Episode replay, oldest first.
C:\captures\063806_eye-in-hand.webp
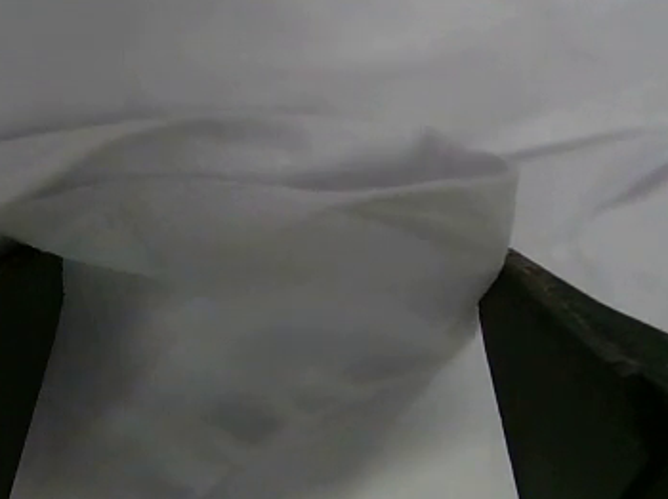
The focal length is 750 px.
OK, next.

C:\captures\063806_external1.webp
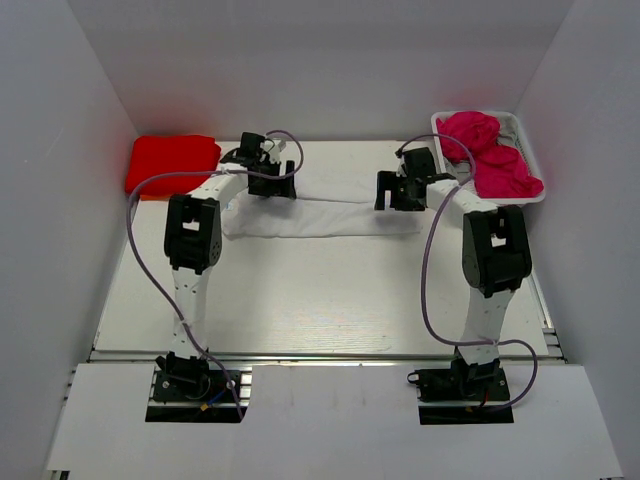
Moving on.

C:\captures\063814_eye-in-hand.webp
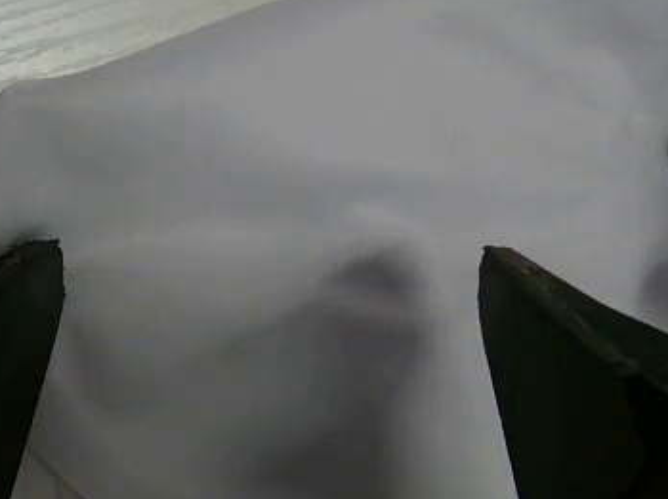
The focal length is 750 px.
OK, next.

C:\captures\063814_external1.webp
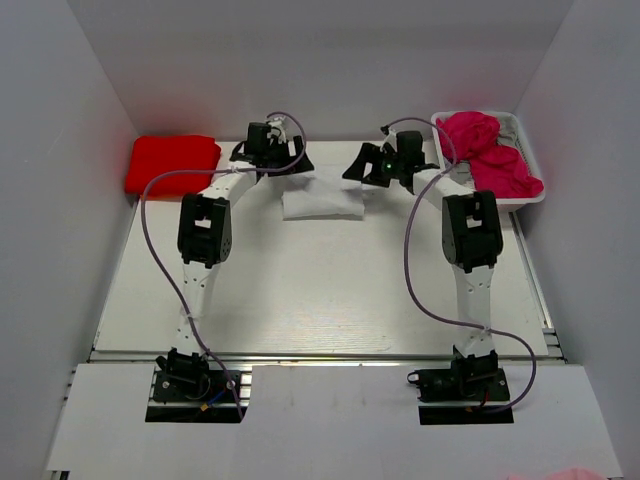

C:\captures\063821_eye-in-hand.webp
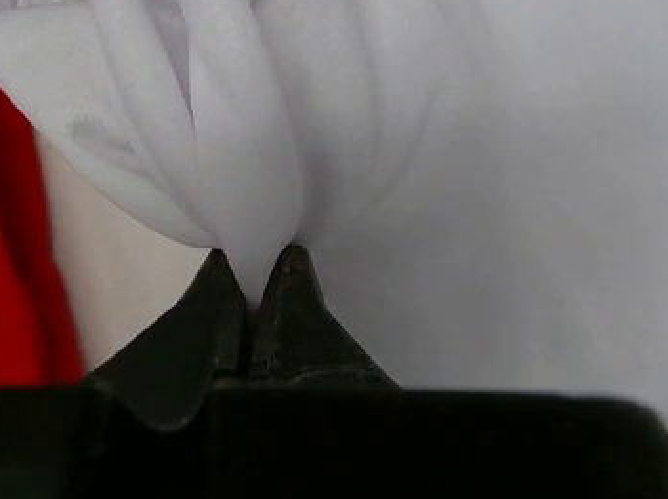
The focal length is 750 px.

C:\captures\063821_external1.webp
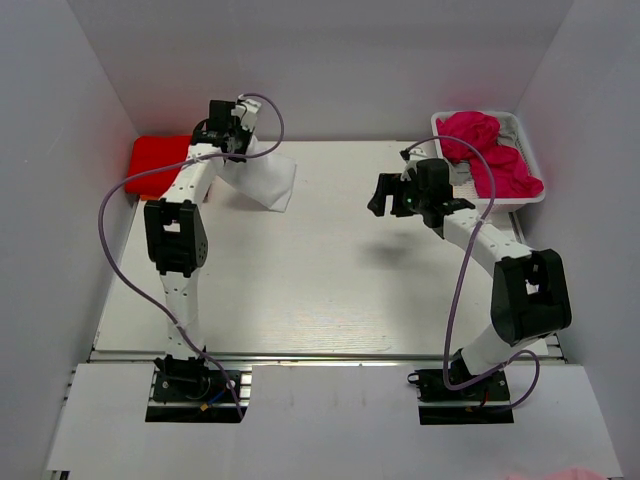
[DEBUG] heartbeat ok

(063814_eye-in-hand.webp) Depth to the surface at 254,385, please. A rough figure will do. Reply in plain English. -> Looks like 177mm.
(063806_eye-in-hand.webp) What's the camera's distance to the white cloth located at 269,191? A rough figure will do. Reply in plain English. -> Its depth is about 152mm.
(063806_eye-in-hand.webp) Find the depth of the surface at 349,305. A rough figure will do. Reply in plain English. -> Depth: 163mm.
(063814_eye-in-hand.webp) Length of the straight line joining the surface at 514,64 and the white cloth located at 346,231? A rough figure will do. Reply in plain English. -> My estimate is 72mm.
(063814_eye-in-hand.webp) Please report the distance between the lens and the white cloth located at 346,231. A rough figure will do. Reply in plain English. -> About 183mm from the camera.
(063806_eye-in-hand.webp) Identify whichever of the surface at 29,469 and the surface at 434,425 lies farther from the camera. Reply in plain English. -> I'd go with the surface at 434,425.
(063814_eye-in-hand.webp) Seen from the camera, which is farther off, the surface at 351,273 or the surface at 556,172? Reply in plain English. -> The surface at 556,172 lies farther out.
